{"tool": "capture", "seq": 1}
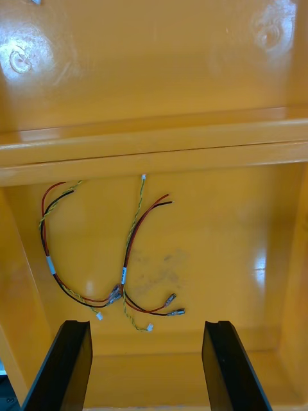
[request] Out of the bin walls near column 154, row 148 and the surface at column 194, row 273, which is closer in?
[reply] the bin walls near column 154, row 148
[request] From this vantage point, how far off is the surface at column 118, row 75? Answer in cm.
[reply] about 21.5 cm
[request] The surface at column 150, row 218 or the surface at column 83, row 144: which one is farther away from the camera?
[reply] the surface at column 150, row 218
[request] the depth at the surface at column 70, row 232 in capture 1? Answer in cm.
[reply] about 27.3 cm
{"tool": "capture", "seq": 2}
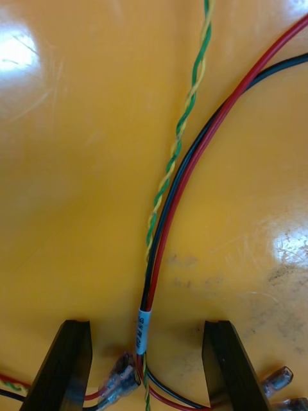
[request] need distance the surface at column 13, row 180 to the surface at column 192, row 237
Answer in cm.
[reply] about 5.7 cm
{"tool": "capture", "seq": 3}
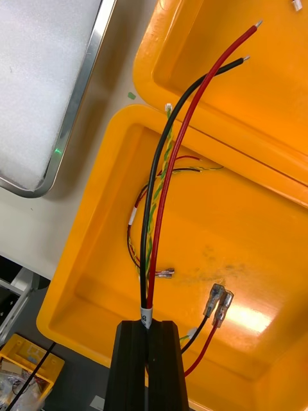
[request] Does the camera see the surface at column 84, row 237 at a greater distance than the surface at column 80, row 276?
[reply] no
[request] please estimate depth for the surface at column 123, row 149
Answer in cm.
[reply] about 22.1 cm
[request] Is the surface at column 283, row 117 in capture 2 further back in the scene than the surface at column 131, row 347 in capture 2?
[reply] no
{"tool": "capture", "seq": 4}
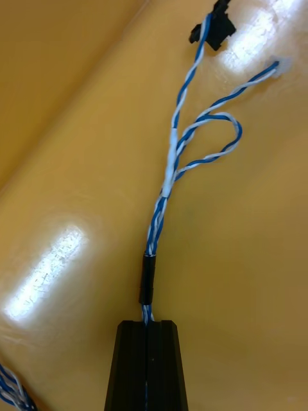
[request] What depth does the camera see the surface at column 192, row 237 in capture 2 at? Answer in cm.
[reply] about 8.1 cm
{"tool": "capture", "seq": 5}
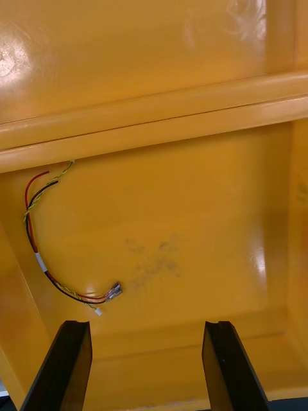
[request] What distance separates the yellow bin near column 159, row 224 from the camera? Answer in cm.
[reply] about 26.6 cm
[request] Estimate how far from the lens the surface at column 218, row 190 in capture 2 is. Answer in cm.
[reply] about 7.5 cm
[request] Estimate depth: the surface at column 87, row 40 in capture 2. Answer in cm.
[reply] about 5.9 cm
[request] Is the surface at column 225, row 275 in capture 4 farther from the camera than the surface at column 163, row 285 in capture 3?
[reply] no
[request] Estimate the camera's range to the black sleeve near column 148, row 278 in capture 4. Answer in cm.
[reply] about 10.1 cm
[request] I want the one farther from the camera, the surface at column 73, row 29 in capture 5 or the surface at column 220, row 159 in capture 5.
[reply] the surface at column 220, row 159 in capture 5
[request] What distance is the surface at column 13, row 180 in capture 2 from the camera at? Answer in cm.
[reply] about 7.3 cm
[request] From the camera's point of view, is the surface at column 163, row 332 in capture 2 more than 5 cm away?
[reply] yes
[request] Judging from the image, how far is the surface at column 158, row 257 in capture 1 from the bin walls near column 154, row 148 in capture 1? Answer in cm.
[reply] about 14.7 cm
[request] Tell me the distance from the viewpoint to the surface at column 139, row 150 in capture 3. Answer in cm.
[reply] about 27.5 cm
